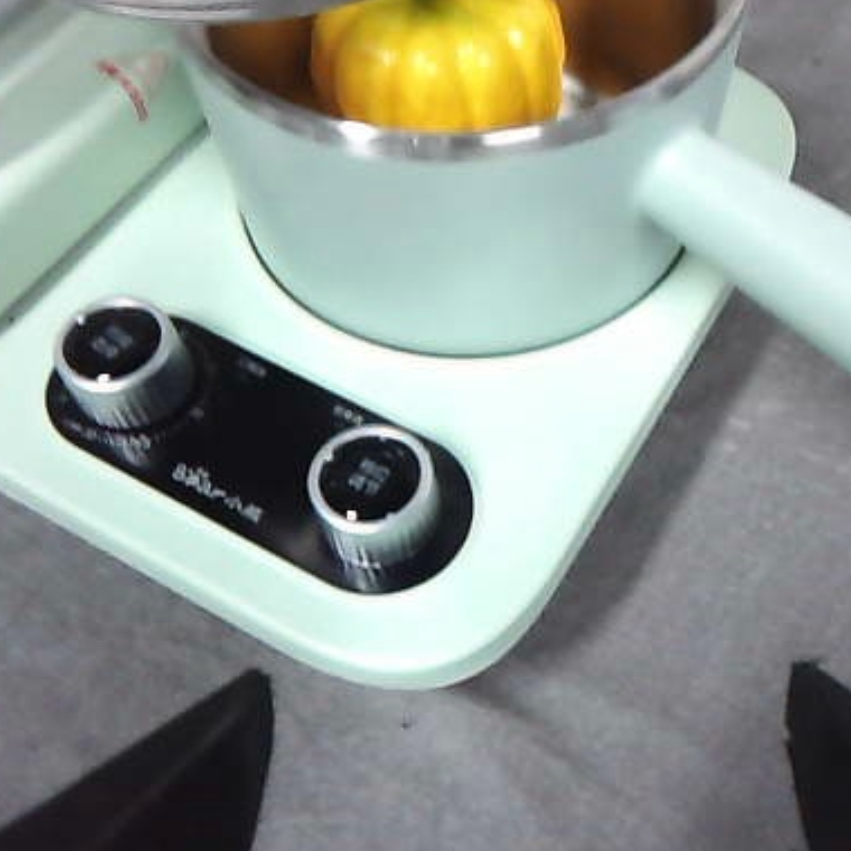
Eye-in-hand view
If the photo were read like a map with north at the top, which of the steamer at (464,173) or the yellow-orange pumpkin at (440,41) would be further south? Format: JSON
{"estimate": "the steamer"}
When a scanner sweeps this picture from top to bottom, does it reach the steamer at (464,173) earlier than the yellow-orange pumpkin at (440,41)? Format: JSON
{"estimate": "no"}
